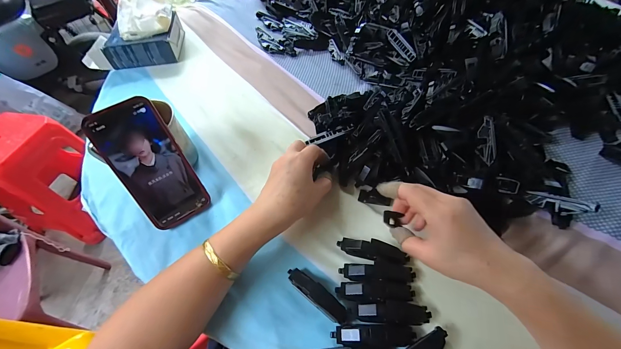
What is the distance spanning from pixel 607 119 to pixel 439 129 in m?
0.286

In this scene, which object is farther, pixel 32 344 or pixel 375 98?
pixel 32 344

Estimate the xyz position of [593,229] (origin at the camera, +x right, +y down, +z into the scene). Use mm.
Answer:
(332, 64, 320)

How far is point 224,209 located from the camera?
14.73 inches

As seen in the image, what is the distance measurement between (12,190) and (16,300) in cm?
66.2

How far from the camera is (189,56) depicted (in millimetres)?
631

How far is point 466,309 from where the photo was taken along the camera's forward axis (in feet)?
0.921

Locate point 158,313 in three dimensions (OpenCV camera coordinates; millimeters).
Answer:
(-146, 133, 262)

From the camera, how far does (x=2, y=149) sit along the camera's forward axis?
1.045 meters

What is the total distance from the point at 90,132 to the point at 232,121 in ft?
0.687

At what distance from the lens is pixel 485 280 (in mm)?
240

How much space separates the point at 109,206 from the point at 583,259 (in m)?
0.606

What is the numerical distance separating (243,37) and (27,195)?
128.3cm

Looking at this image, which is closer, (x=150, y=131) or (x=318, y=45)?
(x=150, y=131)

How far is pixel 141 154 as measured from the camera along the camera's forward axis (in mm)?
335

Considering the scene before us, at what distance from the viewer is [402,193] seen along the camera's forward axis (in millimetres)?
278

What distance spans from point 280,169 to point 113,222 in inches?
10.57

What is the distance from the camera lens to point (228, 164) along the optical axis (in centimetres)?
41.8

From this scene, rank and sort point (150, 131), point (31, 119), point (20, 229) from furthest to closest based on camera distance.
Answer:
point (31, 119), point (20, 229), point (150, 131)

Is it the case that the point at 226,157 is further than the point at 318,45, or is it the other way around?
the point at 318,45

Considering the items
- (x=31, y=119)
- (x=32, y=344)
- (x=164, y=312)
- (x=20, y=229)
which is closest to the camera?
(x=164, y=312)

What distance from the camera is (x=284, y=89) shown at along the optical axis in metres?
0.517

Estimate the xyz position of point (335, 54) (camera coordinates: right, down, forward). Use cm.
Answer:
(5.3, -25.2, 57.1)
